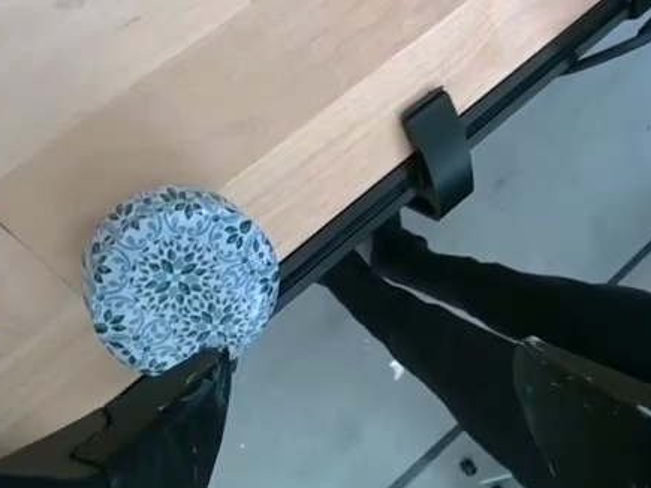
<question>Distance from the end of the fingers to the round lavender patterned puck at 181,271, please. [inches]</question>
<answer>Approximately 2.7 inches.</answer>
